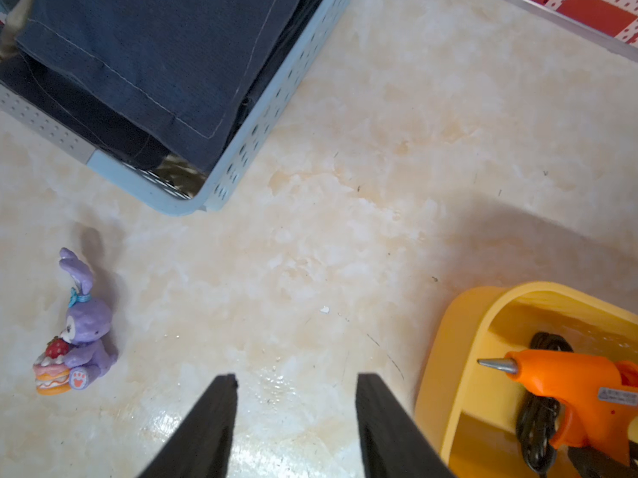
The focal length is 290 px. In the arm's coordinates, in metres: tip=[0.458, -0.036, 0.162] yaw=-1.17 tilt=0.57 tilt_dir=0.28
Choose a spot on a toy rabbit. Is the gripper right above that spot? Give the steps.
Toy rabbit: pixel (79, 329)
Spot straight below the gripper: (280, 309)
Gap right in the image ≈ -0.141 m
Gap up in the image ≈ -0.004 m
Image right, in the arm's axes = (cos(yaw), sin(yaw)) = (cos(-1.17), sin(-1.17)) = (0.390, -0.921)
Image up, in the arm's axes = (-sin(yaw), cos(yaw)) = (0.921, 0.390)
Move = gap right × image right + gap up × image up = -0.141 × (0.390, -0.921) + (-0.004) × (0.921, 0.390) = (-0.059, 0.128) m
New position = tip + move = (0.458, -0.036) + (-0.059, 0.128) = (0.399, 0.092) m
Length of the move = √((-0.059)² + 0.128²) = 0.141 m
Lined up (within 0.02 m)? 0.141 ≥ 0.02, so no
